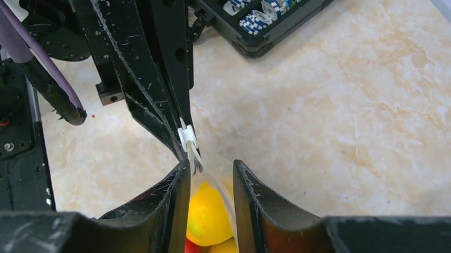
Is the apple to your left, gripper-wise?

yep

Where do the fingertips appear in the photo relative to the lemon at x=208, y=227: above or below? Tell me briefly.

The fingertips appear above the lemon at x=208, y=227 in the photo.

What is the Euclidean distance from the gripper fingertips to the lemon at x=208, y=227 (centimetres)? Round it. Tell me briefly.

Around 11cm, I'd say.

